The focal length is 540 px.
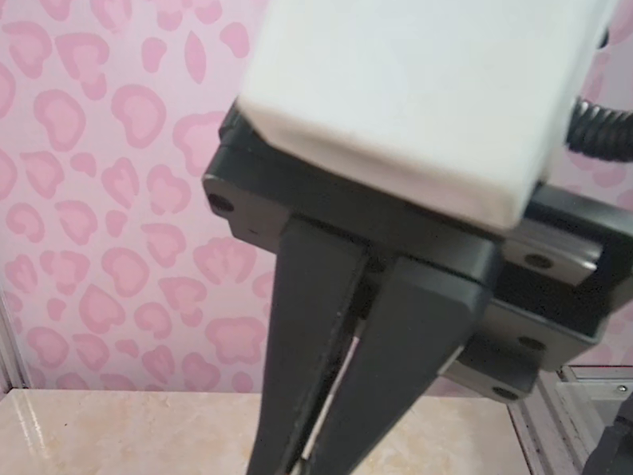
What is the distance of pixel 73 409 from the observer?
696 millimetres

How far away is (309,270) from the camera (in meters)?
0.124

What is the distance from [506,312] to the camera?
0.453 feet

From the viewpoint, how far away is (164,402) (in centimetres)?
70.3

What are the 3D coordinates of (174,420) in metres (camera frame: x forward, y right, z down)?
(0.667, -0.190, 0.226)

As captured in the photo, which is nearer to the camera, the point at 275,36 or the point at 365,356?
the point at 275,36

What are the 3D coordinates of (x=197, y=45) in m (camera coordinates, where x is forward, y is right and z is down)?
(0.653, -0.147, -0.209)

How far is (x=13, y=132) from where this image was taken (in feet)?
2.262

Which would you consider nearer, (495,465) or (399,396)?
(399,396)

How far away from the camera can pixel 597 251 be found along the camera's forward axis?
12.6 cm

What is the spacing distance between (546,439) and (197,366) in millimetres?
465

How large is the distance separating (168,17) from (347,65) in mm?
655

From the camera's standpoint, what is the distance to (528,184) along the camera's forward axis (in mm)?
56

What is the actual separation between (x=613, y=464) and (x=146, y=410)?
533 mm

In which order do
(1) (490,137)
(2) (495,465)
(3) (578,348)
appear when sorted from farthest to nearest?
(2) (495,465), (3) (578,348), (1) (490,137)

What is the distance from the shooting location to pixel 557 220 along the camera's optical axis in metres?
0.128

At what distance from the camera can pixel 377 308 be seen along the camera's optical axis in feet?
0.392

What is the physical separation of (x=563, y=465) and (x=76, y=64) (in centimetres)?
70.0

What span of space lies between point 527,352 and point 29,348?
83.4 cm

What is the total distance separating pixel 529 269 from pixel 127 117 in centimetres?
63.6

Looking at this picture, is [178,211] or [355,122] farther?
[178,211]

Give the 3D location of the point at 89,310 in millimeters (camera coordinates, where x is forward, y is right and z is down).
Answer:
(765, -346, 103)

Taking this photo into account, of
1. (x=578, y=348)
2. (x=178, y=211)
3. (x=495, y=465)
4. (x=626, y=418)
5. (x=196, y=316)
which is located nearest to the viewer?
(x=578, y=348)
